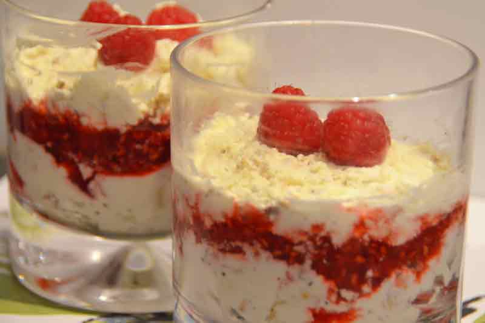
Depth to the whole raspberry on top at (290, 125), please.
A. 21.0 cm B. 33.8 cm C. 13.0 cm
B.
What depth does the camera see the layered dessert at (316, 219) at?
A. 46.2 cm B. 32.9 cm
B.
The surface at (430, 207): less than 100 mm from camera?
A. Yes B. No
B.
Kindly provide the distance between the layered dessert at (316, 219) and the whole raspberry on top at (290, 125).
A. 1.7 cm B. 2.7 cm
B.
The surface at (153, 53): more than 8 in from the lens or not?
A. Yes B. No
A.
